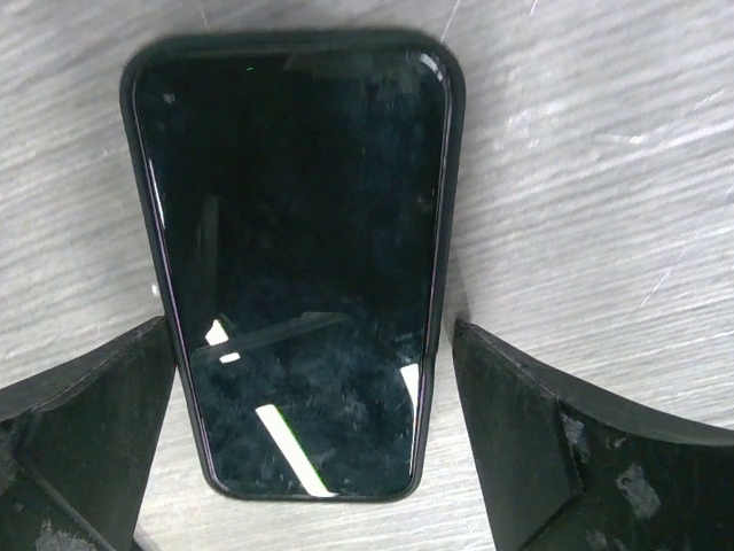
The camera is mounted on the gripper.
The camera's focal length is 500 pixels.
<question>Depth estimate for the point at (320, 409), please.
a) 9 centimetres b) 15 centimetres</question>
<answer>b</answer>
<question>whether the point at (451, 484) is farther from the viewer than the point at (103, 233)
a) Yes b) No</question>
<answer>a</answer>
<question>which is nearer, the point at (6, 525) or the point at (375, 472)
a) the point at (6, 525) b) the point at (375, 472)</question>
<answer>a</answer>
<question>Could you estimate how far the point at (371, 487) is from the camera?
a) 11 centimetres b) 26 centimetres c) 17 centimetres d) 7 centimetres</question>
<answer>c</answer>
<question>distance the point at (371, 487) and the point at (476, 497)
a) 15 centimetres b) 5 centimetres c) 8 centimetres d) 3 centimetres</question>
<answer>b</answer>
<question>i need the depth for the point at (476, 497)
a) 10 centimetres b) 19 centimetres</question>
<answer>b</answer>
